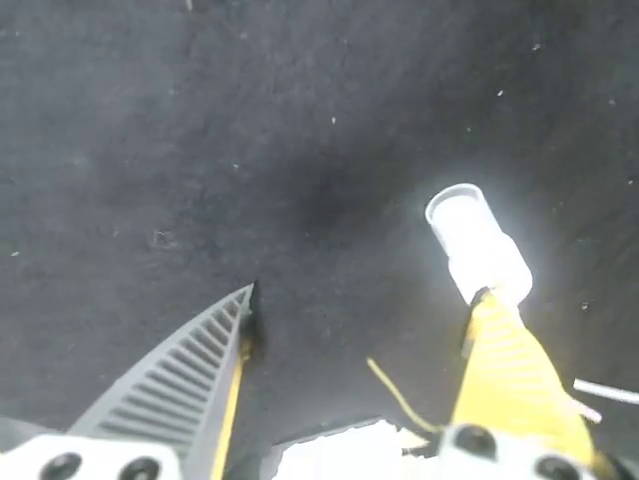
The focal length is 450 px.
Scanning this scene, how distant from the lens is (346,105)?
137 millimetres

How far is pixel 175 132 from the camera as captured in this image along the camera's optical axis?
0.135 m

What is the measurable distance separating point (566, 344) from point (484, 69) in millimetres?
143

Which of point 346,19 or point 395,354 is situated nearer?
point 346,19

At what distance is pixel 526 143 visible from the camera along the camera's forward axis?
0.152 m

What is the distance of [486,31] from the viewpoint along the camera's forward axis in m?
0.129

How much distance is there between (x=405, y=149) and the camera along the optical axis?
0.148 m

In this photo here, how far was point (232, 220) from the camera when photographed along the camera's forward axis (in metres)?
0.154

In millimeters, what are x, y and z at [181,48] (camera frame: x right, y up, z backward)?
(-37, 52, -123)

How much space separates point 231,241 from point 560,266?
13.3cm

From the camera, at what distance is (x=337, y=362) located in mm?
200

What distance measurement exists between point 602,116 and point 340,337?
4.92 inches

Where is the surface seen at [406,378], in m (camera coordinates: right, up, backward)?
(0.042, -0.065, -0.212)

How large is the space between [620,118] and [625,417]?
0.197 metres

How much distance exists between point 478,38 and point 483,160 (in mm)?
40

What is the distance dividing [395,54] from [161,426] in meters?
0.112

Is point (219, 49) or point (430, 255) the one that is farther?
point (430, 255)

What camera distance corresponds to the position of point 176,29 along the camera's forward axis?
0.393ft

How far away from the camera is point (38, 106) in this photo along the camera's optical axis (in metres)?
0.126

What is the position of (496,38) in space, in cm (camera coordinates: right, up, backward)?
(5.2, 5.8, -13.1)
